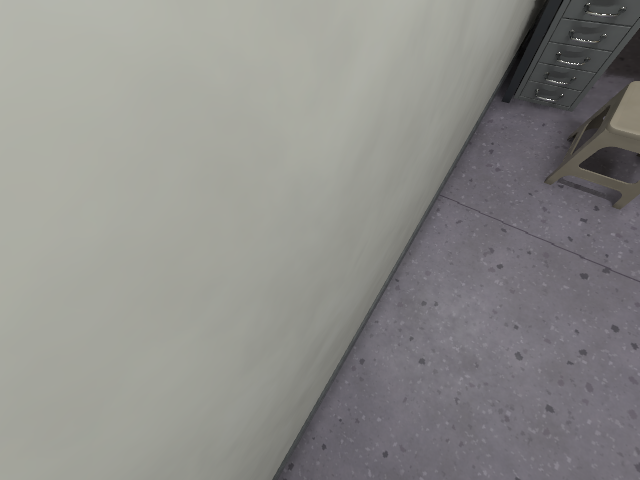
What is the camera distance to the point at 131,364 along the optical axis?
173 mm

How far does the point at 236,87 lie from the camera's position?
0.479 ft

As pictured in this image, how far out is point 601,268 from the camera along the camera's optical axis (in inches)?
44.26

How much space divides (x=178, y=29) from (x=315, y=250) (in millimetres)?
261

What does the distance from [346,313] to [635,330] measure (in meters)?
1.164

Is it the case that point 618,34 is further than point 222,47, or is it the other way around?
point 618,34

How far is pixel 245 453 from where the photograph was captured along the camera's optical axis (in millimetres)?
519

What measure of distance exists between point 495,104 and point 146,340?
1893 mm

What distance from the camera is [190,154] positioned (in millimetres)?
141

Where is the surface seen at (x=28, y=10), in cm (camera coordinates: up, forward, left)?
(6.6, 7.8, 8.4)

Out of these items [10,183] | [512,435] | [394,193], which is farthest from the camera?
[512,435]

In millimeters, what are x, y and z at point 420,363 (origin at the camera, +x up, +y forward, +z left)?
(-521, 1149, -424)

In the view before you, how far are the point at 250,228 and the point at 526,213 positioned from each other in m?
1.466

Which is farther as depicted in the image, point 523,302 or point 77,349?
point 523,302

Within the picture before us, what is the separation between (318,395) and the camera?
1.056m

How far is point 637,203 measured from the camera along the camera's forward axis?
46.38 inches

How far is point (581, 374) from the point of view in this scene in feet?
3.349

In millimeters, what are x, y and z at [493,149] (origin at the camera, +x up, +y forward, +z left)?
(469, 1412, -899)

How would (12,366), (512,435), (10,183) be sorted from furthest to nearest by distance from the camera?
(512,435)
(12,366)
(10,183)

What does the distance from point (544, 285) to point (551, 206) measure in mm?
379

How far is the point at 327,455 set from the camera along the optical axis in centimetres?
110.9

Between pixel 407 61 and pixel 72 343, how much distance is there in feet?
1.279

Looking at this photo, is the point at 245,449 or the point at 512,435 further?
the point at 512,435
